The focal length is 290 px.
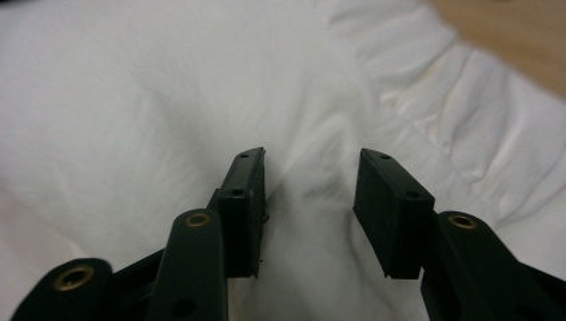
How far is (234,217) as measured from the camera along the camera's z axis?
0.251 ft

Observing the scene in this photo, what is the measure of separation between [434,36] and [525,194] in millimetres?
140

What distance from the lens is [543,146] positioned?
0.177m

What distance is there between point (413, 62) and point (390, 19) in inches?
2.00

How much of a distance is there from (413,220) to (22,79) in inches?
9.97

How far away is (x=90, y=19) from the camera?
9.27 inches

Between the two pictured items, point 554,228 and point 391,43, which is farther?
point 391,43

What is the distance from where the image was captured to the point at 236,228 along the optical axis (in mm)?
78

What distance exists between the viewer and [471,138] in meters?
0.182

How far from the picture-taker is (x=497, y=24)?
0.269 metres

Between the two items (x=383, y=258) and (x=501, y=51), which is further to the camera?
(x=501, y=51)

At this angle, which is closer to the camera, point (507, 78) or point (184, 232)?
point (184, 232)

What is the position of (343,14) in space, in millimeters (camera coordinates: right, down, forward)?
(50, -118, 234)

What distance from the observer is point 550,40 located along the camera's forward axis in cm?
25.6

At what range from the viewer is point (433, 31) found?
0.236m

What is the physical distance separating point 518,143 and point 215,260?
0.203 metres

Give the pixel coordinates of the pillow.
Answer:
[314,201]

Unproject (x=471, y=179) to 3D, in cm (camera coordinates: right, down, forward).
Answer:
(10.9, 1.1, 16.7)
